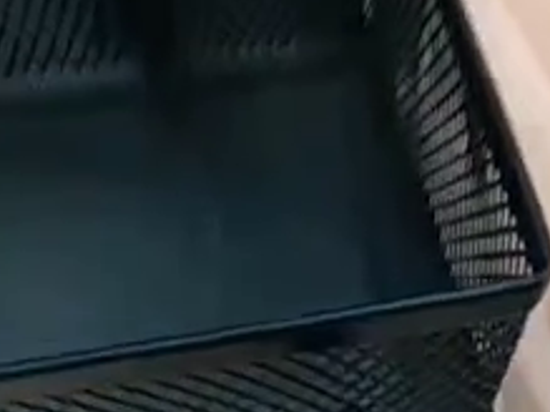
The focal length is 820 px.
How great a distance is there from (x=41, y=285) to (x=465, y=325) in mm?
94

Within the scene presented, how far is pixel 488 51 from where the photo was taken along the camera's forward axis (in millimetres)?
196

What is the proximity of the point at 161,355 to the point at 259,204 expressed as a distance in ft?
0.253

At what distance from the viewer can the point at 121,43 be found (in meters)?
0.198

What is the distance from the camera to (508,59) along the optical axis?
19.4 cm

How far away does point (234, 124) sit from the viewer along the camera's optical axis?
0.185m

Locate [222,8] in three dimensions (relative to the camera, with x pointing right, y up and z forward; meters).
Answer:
(-0.011, 0.044, 0.196)

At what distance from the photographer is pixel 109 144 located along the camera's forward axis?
185 mm

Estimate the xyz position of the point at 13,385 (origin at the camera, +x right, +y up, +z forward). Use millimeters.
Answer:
(-29, -21, 98)

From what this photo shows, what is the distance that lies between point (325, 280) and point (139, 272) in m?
0.036

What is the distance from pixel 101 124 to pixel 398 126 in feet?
0.210

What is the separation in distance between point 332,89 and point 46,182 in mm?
64

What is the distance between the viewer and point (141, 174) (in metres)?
0.179

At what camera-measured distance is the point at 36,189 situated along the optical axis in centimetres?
17.9

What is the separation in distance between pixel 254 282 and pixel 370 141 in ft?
0.139

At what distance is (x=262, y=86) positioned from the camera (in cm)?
19.2

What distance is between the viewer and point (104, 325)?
0.515 feet

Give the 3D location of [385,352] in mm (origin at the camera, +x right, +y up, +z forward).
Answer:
(15, -19, 106)
